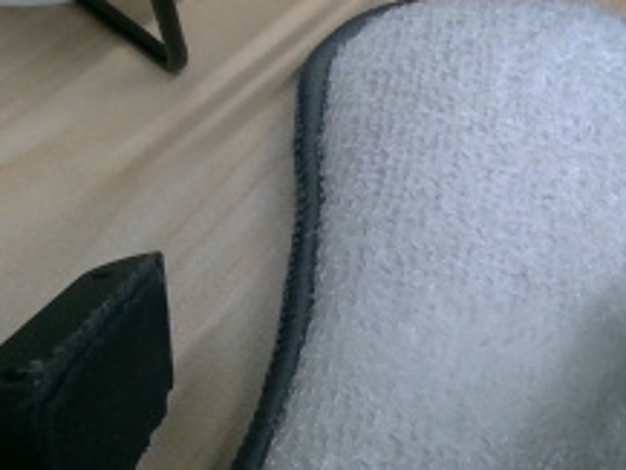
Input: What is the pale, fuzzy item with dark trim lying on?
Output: It is lying on a light wood-look surface.
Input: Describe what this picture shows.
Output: A close view of a light grey fuzzy pad with dark edging on a wood-look surface, with a black gripper finger at the lower left and a thin dark bent bar at the top left.
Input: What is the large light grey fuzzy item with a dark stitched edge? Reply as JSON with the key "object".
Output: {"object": "fabric pad"}
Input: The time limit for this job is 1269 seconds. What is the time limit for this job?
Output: The time limit is 1269 seconds.
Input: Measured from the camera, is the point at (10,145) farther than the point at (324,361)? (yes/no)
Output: Yes
